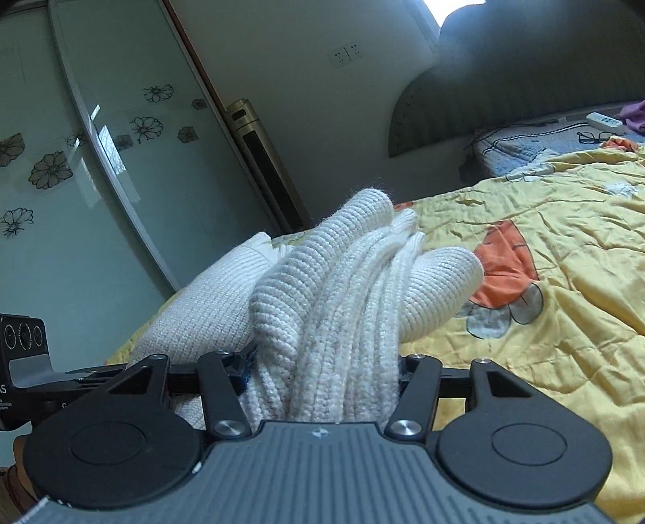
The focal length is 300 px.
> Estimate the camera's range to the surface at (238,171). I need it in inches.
It's 60.9 inches away.
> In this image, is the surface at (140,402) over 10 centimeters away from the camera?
No
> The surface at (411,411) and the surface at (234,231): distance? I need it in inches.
Just about 58.0 inches.
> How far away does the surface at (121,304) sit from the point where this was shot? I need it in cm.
92.9 centimeters or so.
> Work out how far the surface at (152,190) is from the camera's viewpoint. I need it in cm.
About 108.0 centimeters.
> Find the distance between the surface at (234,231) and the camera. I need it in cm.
Around 145.2 centimeters.
